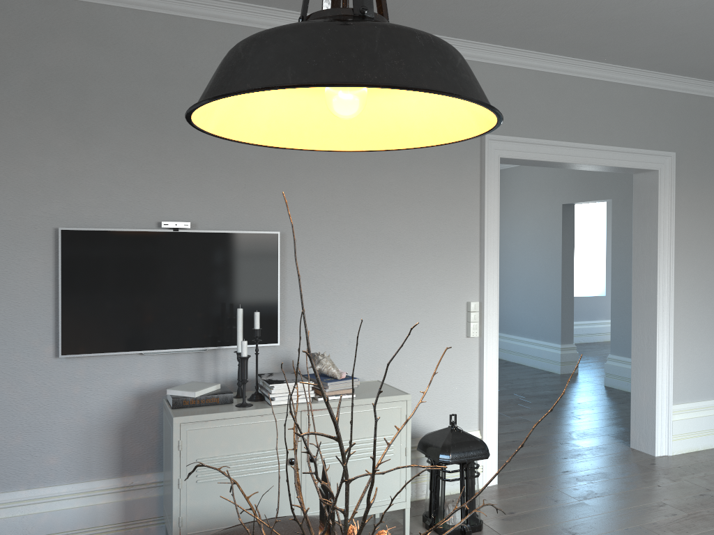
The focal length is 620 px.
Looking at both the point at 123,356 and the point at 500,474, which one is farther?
the point at 500,474

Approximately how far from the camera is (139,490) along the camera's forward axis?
10.0 ft

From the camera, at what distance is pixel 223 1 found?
3124 millimetres

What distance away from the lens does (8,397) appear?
284 cm

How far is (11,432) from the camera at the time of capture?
2.84 metres

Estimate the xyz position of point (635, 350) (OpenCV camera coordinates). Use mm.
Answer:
(2085, 654, 4627)

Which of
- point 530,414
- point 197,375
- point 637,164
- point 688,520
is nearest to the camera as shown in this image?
point 197,375

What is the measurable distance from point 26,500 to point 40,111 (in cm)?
180

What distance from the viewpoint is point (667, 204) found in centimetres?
447

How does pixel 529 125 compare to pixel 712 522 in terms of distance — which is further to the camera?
pixel 529 125

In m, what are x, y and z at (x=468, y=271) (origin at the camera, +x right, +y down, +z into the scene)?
(0.69, 0.05, 3.82)

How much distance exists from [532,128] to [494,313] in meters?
1.22

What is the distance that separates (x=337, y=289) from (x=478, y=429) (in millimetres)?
1307

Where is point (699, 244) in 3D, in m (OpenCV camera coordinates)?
(2.57, -0.14, 4.63)

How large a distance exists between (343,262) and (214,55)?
1292 millimetres

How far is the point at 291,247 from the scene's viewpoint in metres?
3.36

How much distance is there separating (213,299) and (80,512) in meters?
1.17

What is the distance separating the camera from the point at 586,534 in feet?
10.5

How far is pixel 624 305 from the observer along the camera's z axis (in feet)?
21.9

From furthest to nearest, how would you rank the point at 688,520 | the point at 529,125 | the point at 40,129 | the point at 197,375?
1. the point at 529,125
2. the point at 688,520
3. the point at 197,375
4. the point at 40,129

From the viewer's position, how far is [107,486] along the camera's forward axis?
299 centimetres

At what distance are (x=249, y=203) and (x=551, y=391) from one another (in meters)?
4.57

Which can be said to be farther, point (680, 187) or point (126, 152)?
point (680, 187)
